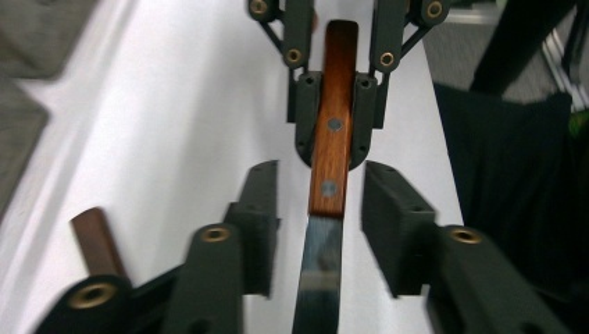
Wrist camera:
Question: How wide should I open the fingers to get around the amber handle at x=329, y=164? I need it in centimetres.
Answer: 1.2

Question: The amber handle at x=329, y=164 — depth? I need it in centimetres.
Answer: 9.2

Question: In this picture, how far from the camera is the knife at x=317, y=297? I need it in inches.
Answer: 3.0

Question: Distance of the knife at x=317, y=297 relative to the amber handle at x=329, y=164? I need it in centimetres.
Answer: 3.8

